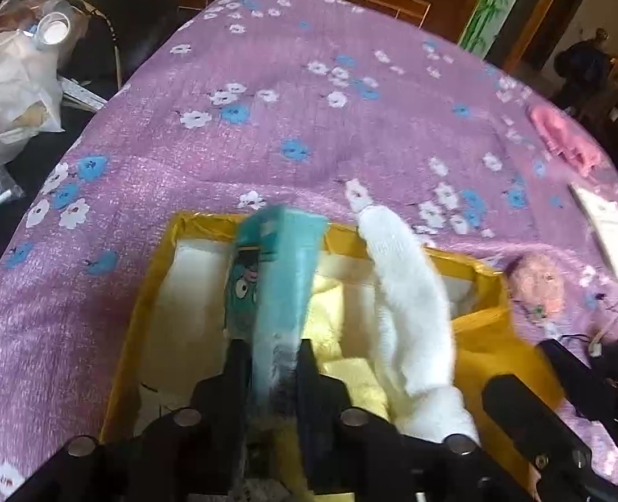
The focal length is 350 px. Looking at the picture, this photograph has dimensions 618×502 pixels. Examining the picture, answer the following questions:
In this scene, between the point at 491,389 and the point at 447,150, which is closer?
the point at 491,389

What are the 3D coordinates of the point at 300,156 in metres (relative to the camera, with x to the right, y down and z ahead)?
(-0.005, -0.066, 0.240)

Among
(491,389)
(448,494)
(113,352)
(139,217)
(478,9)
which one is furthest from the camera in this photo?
(478,9)

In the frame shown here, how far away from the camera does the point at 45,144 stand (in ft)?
1.83

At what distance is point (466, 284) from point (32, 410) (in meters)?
0.23

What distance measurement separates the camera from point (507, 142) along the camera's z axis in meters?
0.37

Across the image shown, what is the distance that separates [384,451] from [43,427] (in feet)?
0.47

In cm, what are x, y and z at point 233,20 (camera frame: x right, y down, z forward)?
(-7.9, -26.8, 33.8)

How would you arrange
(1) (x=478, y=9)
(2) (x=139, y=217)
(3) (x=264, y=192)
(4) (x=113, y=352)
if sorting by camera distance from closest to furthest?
(4) (x=113, y=352) → (2) (x=139, y=217) → (3) (x=264, y=192) → (1) (x=478, y=9)

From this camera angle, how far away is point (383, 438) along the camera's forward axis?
6.8 cm

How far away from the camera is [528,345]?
0.14 meters

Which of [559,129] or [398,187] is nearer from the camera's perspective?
[398,187]

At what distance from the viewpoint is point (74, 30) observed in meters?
0.57

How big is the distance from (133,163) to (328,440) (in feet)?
0.62

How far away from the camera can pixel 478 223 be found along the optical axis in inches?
10.36

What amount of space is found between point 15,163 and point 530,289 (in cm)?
82.0

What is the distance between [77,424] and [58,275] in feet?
0.24

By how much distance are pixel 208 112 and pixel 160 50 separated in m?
0.12

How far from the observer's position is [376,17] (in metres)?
0.46

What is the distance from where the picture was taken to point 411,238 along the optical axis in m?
0.15

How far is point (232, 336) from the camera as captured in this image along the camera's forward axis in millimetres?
120

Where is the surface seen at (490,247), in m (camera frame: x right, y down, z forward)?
(0.131, -0.004, 0.229)

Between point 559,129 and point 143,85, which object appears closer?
point 143,85
